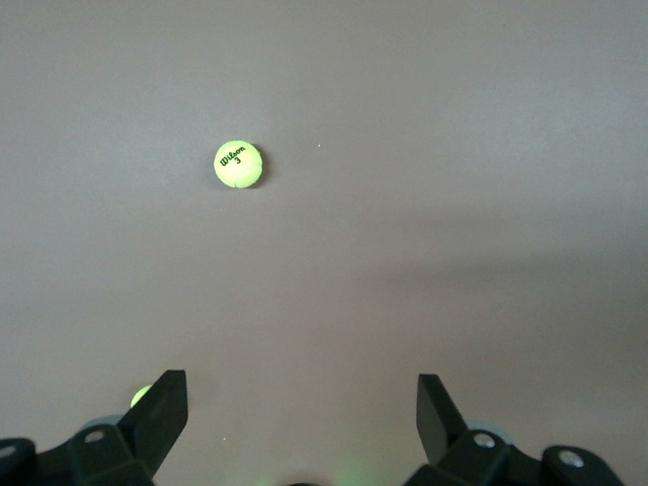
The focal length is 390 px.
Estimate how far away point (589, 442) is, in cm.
69.4
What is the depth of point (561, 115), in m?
0.599
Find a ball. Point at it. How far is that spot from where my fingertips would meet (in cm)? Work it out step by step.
Where the fingertips would meet: at (302, 395), depth ≈ 16.4 cm
Ball: at (237, 161), depth ≈ 55.1 cm
Forward = object depth − fingertip depth = 55.1 − 16.4 = 38.7 cm
Right of the fingertips ≈ -11.6 cm
Down from the fingertips ≈ -18.3 cm
Total distance = √(forward² + right² + down²) = √(38.7² + (-11.6)² + (-18.3)²) = 44.4 cm
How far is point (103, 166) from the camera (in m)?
0.611
